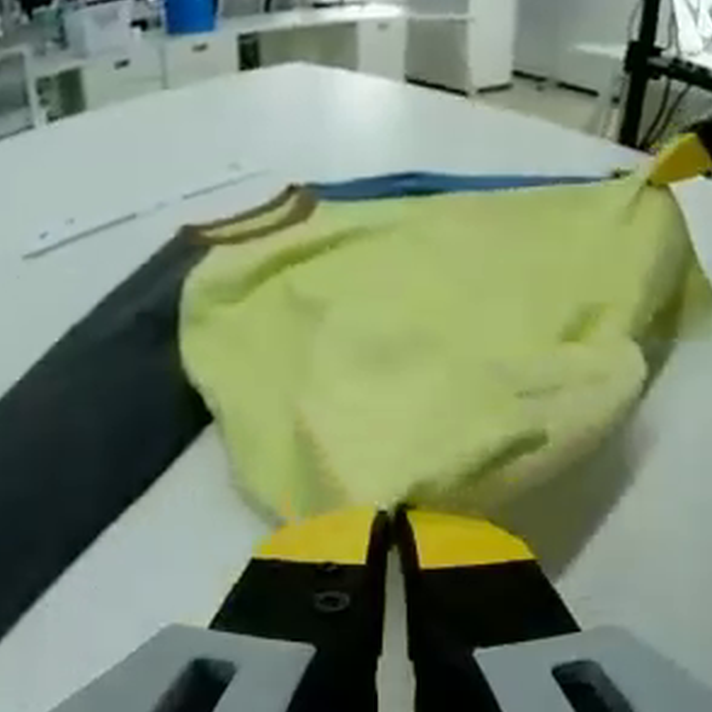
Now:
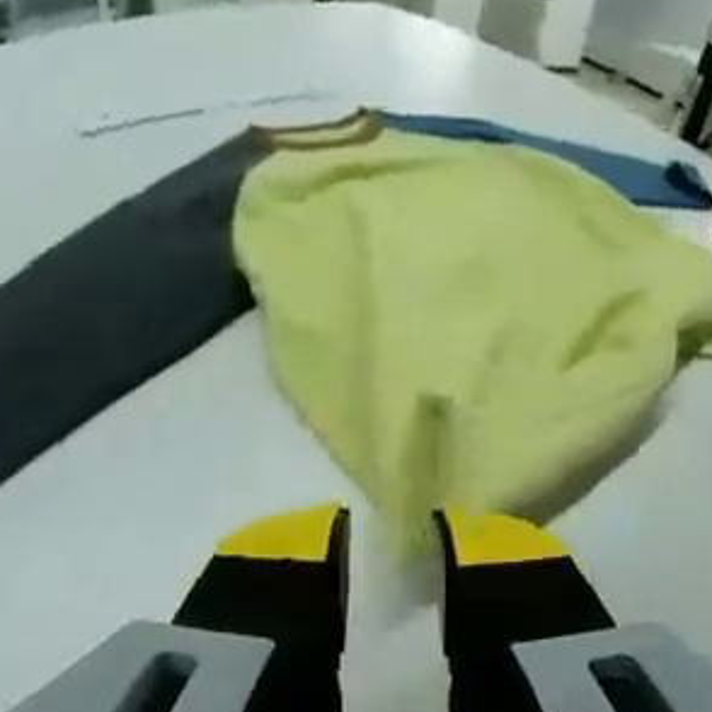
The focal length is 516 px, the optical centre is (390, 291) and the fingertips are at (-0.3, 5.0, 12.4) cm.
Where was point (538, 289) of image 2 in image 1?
[491, 342]
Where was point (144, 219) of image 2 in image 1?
[94, 343]
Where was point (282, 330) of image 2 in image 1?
[240, 441]
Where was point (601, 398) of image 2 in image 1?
[573, 434]
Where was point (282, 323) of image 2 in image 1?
[239, 433]
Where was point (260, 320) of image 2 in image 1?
[219, 434]
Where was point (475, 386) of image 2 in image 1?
[437, 460]
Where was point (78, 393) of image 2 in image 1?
[62, 533]
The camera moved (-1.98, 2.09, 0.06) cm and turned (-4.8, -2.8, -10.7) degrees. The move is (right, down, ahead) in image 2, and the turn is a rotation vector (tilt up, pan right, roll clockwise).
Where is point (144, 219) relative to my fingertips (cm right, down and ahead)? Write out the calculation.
Same point in image 1: (94, 343)
Lens distortion: too large to triangulate
Estimated depth ≈ 31.1 cm
Right of the camera ≈ -16.3 cm
Down from the camera ≈ -4.8 cm
Offset = (right, down, depth) - fingertips = (-16.3, -4.8, 31.1) - (-0.3, 5.0, 12.4) = (-16.0, -9.8, 18.7) cm
Would closing now pinch that exact spot? no
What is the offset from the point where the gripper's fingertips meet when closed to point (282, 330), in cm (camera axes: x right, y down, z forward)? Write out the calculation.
Same point in image 1: (240, 441)
Lens distortion: too large to triangulate
Estimated depth ≈ 24.7 cm
Right of the camera = (x - centre x) * depth / focal length = (282 - 390) * 24.7 / 516 = -5.2 cm
Down from the camera = (y - centre y) * depth / focal length = (330 - 291) * 24.7 / 516 = 1.9 cm
Offset = (right, down, depth) - fingertips = (-5.2, 1.9, 24.7) - (-0.3, 5.0, 12.4) = (-4.9, -3.1, 12.3) cm
Would closing now pinch that exact spot? no
